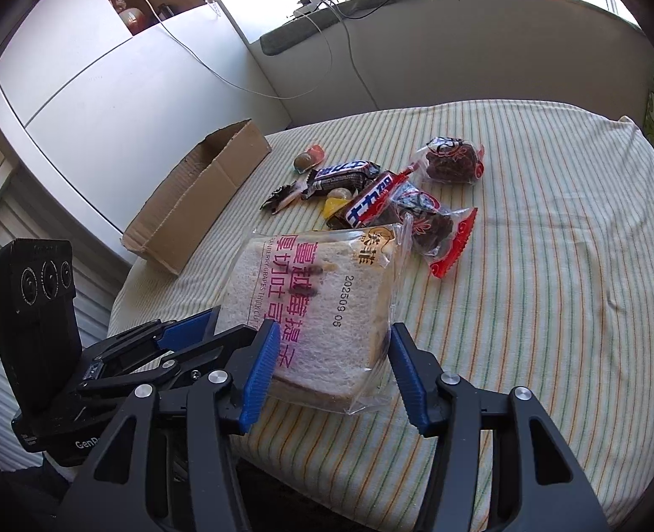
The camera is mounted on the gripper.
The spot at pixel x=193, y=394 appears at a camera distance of 64 mm.
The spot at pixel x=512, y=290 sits 130 mm from the camera.
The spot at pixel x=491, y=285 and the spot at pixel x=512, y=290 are 15 mm apart.
